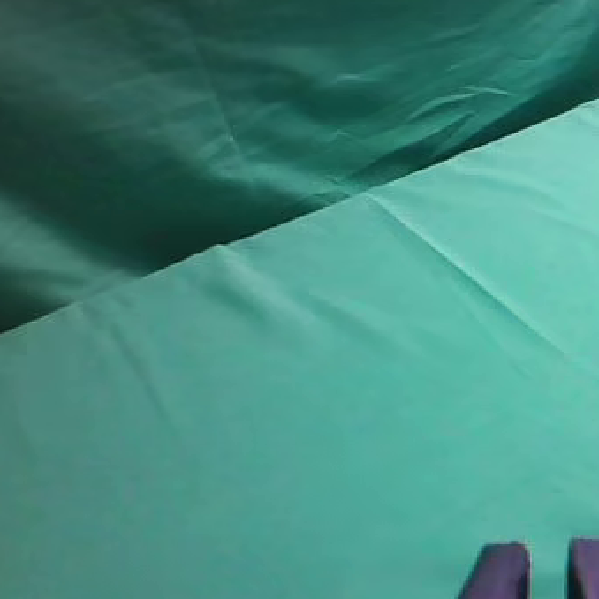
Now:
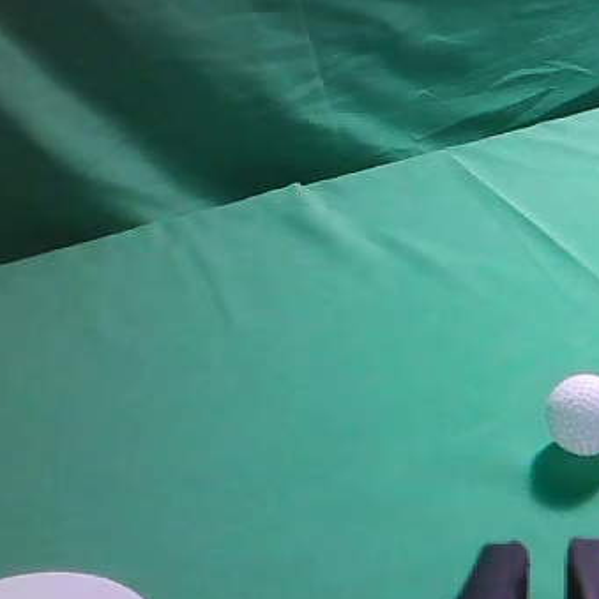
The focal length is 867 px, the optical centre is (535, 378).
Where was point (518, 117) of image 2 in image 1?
[439, 147]
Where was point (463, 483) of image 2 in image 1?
[426, 586]
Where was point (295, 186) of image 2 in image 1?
[217, 248]
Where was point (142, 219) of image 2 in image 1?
[60, 301]
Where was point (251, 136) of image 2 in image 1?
[164, 200]
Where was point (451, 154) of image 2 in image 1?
[375, 197]
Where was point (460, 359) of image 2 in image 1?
[408, 441]
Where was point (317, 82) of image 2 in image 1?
[226, 137]
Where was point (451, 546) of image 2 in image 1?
out of view
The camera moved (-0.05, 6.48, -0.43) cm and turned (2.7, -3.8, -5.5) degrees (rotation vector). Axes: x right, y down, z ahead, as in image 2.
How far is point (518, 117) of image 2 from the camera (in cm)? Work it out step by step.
In image 1: (439, 147)
Lens distortion: small
Without the rotation = (439, 147) rotated by (-2.7, 3.8, 5.5) degrees = (518, 186)
Parallax in y = 186 - 117 = 69 px
Pixels from centre = 186 - 378 = -192 px
Depth = (focal length * move down - pixels from centre * move ahead) / parallax = (867 * 6.48 - (-192) * (-0.43)) / 69 = (5618.16 - 82.56) / 69 = 5535.6 / 69 = 80.2 cm
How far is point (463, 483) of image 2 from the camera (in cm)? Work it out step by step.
In image 1: (426, 586)
Lens distortion: small
Without the rotation = (426, 586) rotated by (-2.7, 3.8, 5.5) degrees = (462, 619)
Parallax in y = 619 - 483 = 136 px
Pixels from centre = 619 - 378 = 241 px
Depth = (focal length * move down - pixels from centre * move ahead) / parallax = (867 * 6.48 - 241 * (-0.43)) / 136 = (5618.16 - (-103.63)) / 136 = 5721.79 / 136 = 42.1 cm
